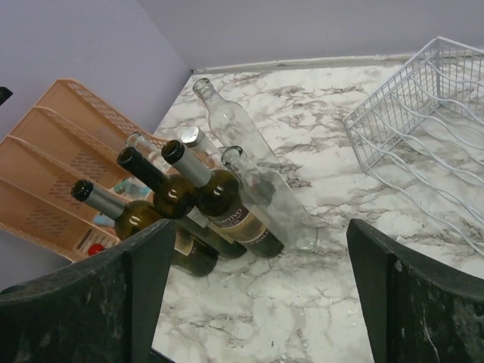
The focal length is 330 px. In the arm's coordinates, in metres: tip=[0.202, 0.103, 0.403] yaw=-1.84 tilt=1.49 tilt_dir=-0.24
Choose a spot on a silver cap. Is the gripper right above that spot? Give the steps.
Silver cap: at (193, 135)
Spot straight below the gripper: (386, 349)
Gap right in the picture ≈ -0.189 m
Gap up in the picture ≈ 0.262 m
Picture right, in the arm's axes = (cos(yaw), sin(yaw)) = (cos(-1.84), sin(-1.84)) = (-0.266, -0.964)
Picture up, in the arm's axes = (-sin(yaw), cos(yaw)) = (0.964, -0.266)
Move = gap right · picture right + gap up · picture up = -0.189 · (-0.266, -0.964) + 0.262 · (0.964, -0.266) = (0.303, 0.113) m
New position = tip + move = (0.202, 0.103) + (0.303, 0.113) = (0.505, 0.216) m
Length of the move = √(0.303² + 0.113²) = 0.323 m
Lined up (within 0.02 m)? 0.323 ≥ 0.02, so no
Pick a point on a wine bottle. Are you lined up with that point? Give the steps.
Wine bottle: at (233, 128)
Spot straight below the gripper: (386, 349)
Gap right in the picture ≈ -0.162 m
Gap up in the picture ≈ 0.323 m
Picture right, in the arm's axes = (cos(yaw), sin(yaw)) = (cos(-1.84), sin(-1.84)) = (-0.266, -0.964)
Picture up, in the arm's axes = (-sin(yaw), cos(yaw)) = (0.964, -0.266)
Move = gap right · picture right + gap up · picture up = -0.162 · (-0.266, -0.964) + 0.323 · (0.964, -0.266) = (0.354, 0.070) m
New position = tip + move = (0.202, 0.103) + (0.354, 0.070) = (0.556, 0.173) m
Length of the move = √(0.354² + 0.070²) = 0.361 m
Lined up (within 0.02 m)? 0.361 ≥ 0.02, so no
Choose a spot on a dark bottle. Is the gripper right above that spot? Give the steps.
Dark bottle: at (175, 198)
Spot straight below the gripper: (386, 349)
Gap right in the picture ≈ -0.230 m
Gap up in the picture ≈ 0.184 m
Picture right, in the arm's axes = (cos(yaw), sin(yaw)) = (cos(-1.84), sin(-1.84)) = (-0.266, -0.964)
Picture up, in the arm's axes = (-sin(yaw), cos(yaw)) = (0.964, -0.266)
Move = gap right · picture right + gap up · picture up = -0.230 · (-0.266, -0.964) + 0.184 · (0.964, -0.266) = (0.239, 0.173) m
New position = tip + move = (0.202, 0.103) + (0.239, 0.173) = (0.441, 0.276) m
Length of the move = √(0.239² + 0.173²) = 0.295 m
Lined up (within 0.02 m)? 0.295 ≥ 0.02, so no
